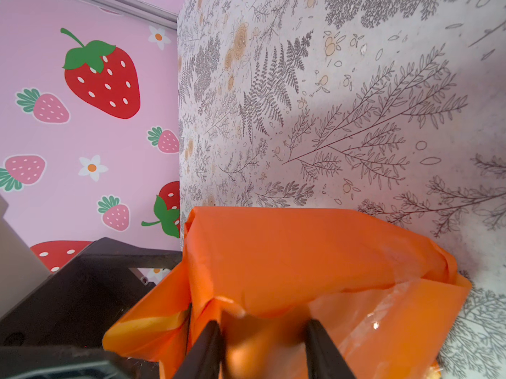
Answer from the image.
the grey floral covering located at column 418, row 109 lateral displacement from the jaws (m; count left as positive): -0.100
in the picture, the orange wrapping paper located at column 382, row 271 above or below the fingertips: above
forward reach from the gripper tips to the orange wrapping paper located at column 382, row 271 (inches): 0.9
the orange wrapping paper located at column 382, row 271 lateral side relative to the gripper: right
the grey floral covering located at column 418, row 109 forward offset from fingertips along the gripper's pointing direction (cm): 10.3
